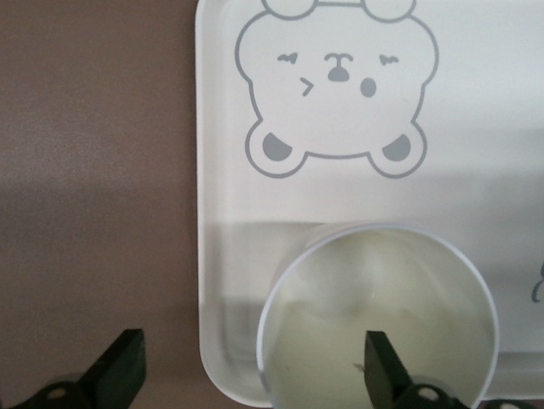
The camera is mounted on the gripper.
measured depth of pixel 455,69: 19.3 cm.
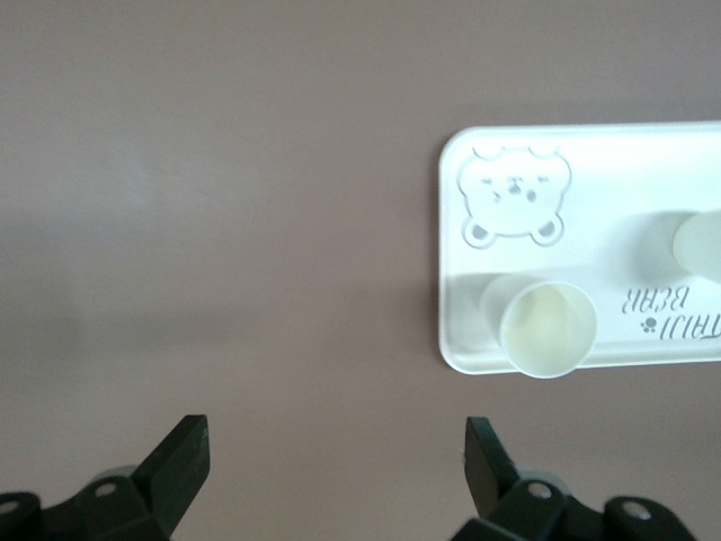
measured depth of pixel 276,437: 42.3 cm.
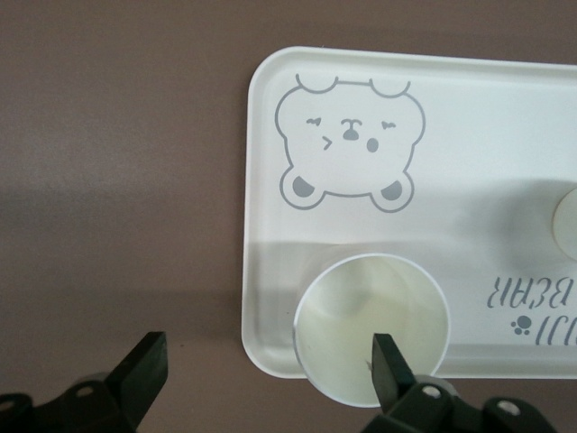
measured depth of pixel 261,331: 24.6 cm.
